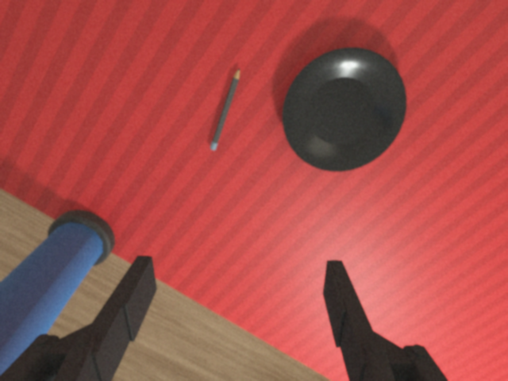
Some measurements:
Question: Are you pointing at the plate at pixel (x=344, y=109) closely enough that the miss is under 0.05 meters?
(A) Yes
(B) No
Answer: B

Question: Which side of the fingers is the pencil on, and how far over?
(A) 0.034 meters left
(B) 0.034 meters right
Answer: A

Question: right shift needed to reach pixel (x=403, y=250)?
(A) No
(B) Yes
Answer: B

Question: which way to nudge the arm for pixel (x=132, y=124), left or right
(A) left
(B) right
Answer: A

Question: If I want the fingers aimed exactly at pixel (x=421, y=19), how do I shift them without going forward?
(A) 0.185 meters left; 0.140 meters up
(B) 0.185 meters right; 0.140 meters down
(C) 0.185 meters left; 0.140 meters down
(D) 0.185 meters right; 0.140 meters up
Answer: D

